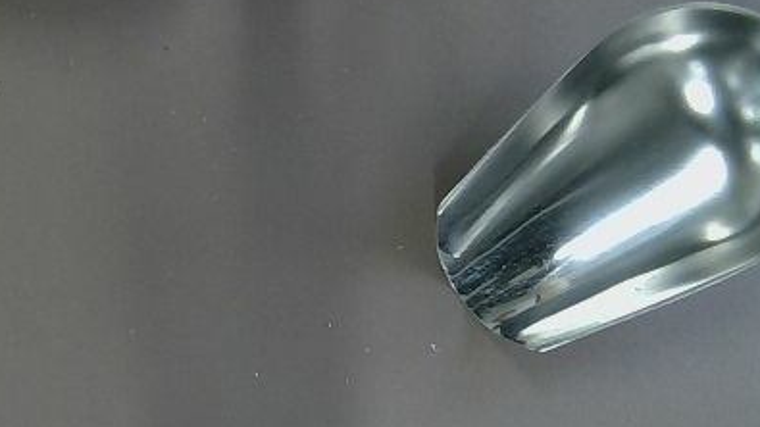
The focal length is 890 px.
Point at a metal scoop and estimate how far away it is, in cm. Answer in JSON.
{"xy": [641, 177], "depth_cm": 33.1}
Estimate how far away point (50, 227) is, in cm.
38.8
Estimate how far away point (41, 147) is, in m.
0.389
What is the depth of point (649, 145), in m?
0.329
